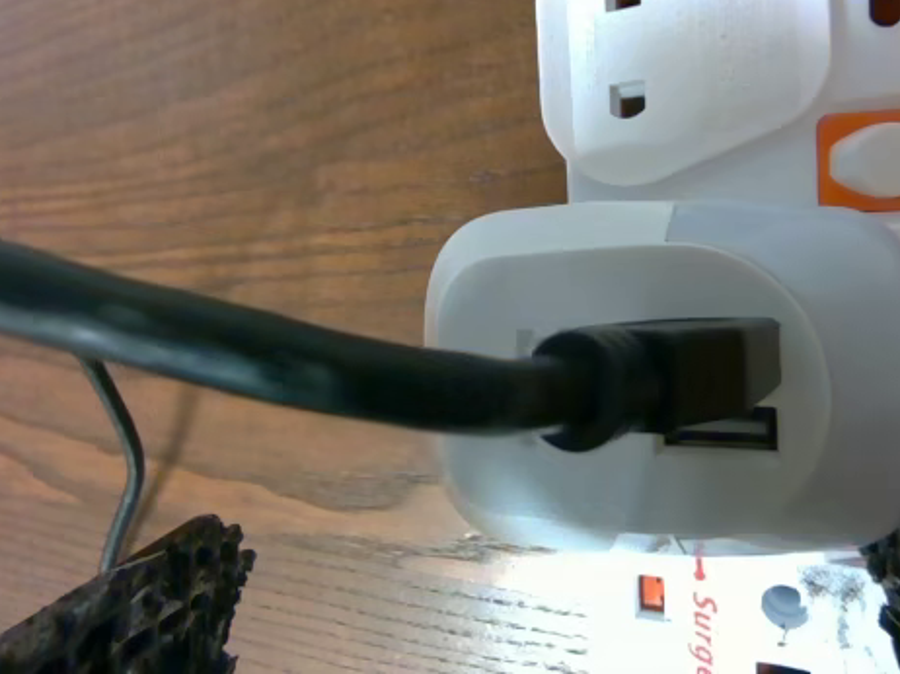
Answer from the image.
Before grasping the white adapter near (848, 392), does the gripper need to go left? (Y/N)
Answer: N
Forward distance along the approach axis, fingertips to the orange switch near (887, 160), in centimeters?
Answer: 2.6 centimeters
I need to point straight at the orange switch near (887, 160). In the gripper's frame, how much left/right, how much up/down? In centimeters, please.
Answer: 5.5 centimeters to the right, 5.3 centimeters up
